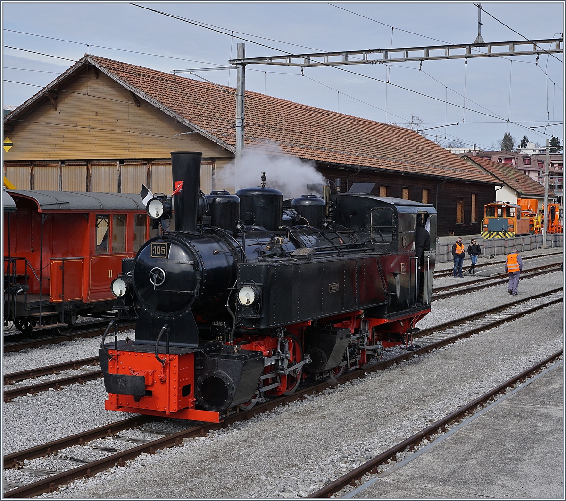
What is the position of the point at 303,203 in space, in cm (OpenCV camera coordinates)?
(33, -74, 998)

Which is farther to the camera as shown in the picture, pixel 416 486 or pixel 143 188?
pixel 143 188

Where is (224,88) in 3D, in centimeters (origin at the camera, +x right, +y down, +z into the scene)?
(-232, -639, 2519)

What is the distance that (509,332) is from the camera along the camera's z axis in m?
13.7

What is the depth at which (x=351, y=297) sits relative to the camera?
353 inches

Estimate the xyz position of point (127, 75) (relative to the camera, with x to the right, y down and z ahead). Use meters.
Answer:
(-5.36, -6.05, 22.00)

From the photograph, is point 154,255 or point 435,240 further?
point 435,240

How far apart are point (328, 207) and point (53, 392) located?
191 inches

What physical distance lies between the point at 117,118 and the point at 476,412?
18.1m

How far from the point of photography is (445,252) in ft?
95.3

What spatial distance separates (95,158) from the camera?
76.6 feet

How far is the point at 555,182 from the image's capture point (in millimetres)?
64125

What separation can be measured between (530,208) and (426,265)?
44674 mm

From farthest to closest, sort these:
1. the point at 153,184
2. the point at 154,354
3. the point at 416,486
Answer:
the point at 153,184
the point at 154,354
the point at 416,486

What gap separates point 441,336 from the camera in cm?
1308

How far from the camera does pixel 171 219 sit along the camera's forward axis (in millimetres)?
8352

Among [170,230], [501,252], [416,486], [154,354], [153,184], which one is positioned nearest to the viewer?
[416,486]

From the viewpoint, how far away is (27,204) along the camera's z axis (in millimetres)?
12438

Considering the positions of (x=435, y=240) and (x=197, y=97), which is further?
(x=197, y=97)

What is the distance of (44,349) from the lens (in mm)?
11508

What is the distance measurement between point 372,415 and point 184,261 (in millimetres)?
2938

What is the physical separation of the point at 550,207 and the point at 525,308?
3731 cm

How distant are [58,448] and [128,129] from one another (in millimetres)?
17398
